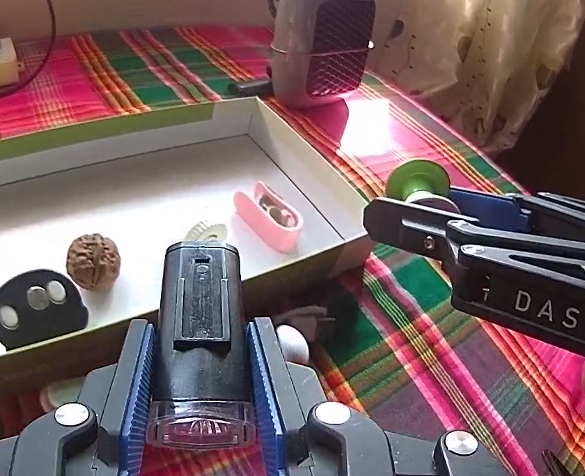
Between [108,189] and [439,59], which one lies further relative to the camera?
[439,59]

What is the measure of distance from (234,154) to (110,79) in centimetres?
16.6

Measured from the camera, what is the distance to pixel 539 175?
2.852 feet

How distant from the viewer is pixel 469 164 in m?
0.421

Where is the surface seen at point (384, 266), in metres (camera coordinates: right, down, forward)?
(0.060, 0.018, 0.275)

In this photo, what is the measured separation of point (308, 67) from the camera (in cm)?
35.9

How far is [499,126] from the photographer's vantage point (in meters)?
0.817

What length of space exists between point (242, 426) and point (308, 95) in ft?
1.090

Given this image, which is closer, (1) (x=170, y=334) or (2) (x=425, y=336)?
(1) (x=170, y=334)

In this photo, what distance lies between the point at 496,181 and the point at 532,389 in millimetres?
244

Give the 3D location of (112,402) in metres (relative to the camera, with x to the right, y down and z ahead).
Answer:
(-0.035, 0.034, 0.077)

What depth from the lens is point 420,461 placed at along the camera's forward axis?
0.244ft

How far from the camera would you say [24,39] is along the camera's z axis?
394mm

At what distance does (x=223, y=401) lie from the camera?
0.324 ft

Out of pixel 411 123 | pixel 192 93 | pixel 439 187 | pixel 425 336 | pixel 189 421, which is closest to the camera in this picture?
pixel 189 421

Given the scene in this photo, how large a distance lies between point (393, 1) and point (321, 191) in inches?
23.65

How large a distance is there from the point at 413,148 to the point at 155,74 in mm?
267

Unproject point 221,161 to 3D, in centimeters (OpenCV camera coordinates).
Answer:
(-5.0, -5.5, 30.3)

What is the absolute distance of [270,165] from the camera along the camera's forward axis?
0.315 m

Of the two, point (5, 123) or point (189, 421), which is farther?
point (5, 123)

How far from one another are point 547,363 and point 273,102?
328 mm

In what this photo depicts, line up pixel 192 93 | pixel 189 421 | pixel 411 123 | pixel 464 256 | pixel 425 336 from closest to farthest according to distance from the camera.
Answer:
1. pixel 189 421
2. pixel 464 256
3. pixel 425 336
4. pixel 192 93
5. pixel 411 123

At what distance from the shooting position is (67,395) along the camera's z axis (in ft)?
0.458
